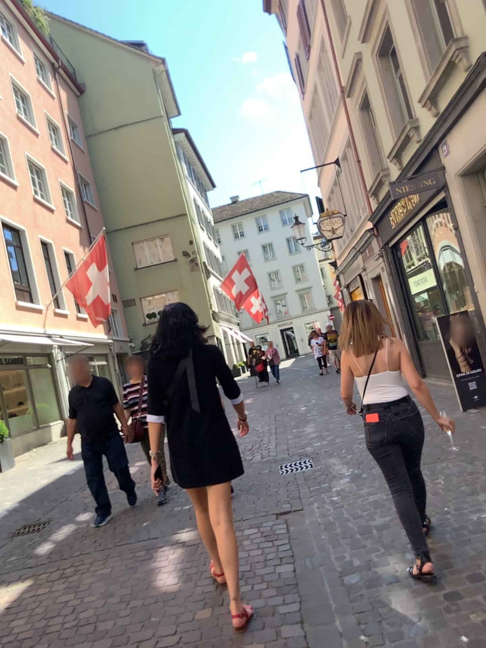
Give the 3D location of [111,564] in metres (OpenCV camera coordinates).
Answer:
(-0.98, 1.80, 3.99)

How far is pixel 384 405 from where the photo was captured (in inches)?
120

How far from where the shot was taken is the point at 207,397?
9.51 feet

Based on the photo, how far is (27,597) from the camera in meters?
3.62

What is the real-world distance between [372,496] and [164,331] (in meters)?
2.41

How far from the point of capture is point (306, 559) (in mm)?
3385

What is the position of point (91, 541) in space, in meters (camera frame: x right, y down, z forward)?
(-1.33, 1.91, 4.67)

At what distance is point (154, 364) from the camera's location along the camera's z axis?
9.80 feet

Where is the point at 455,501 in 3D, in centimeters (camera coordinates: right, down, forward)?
(148, 126, 377)

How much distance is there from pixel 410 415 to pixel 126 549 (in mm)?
2595

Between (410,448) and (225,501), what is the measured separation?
106cm

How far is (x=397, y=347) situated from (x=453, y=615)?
135 centimetres

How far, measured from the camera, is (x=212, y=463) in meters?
2.84

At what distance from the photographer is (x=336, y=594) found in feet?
9.35

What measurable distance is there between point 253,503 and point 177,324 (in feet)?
8.07

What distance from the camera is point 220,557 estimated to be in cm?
283

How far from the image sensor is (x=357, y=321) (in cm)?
308
